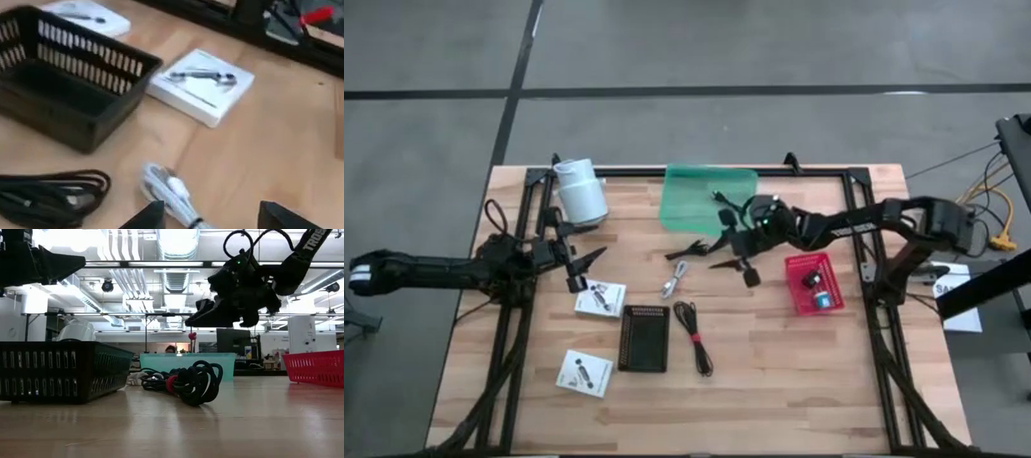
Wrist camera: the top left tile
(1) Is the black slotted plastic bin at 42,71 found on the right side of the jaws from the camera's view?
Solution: no
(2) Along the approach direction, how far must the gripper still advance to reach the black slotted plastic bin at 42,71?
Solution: The black slotted plastic bin at 42,71 lies ahead of the gripper tips, along the gripper axis, by 24.9 cm.
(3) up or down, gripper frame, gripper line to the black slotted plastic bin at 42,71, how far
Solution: The up/down offset of the black slotted plastic bin at 42,71 from the tool axis, in the gripper's own frame, is 2.4 cm up.
